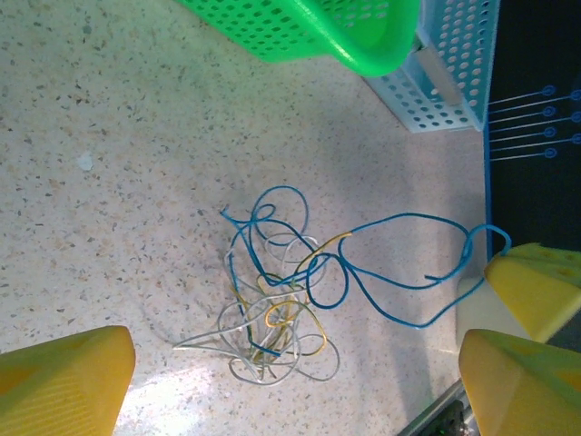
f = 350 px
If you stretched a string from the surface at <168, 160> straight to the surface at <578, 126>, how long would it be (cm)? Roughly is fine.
68
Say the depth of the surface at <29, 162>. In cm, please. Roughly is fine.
17
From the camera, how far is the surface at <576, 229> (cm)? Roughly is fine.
59
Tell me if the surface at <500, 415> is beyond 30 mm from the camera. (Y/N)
Y
